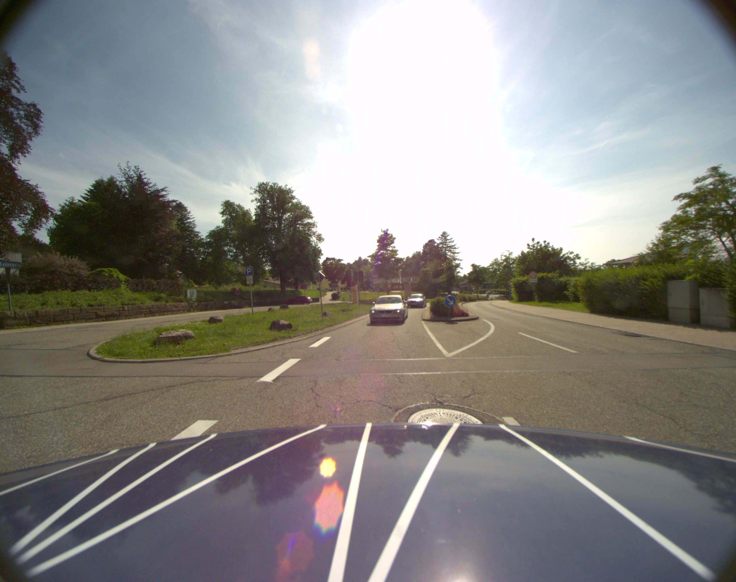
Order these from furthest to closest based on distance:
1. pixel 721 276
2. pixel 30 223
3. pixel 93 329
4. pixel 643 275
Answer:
pixel 30 223 → pixel 93 329 → pixel 643 275 → pixel 721 276

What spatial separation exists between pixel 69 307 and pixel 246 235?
98.5 ft

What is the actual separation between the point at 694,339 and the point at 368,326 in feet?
35.4

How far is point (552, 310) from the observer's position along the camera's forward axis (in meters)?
17.0

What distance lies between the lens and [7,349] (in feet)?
25.4

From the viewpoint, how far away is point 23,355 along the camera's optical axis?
7028 mm

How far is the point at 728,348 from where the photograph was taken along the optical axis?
634 centimetres

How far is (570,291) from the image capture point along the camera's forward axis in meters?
25.2

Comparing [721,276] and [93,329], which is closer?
[721,276]

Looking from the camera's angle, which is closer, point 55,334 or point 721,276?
point 721,276

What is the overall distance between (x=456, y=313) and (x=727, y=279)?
883 centimetres

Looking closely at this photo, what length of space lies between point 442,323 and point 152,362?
36.0ft

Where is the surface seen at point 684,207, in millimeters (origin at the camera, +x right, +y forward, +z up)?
(10493, 8620, 2895)

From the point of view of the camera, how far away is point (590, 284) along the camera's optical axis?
43.8ft

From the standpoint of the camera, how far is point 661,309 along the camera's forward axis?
9666 mm

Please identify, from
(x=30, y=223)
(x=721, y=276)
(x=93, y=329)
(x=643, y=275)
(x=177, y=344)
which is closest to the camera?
(x=177, y=344)

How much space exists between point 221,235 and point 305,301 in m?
37.4

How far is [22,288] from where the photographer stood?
72.4 ft

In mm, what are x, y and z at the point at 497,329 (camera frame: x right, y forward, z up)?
(5220, 10559, -1442)

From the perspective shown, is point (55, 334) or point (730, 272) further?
point (55, 334)

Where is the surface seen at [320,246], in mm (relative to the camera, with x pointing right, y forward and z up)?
(-9668, 50814, 9231)

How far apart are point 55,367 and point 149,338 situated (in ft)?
9.15

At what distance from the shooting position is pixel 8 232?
1118 cm
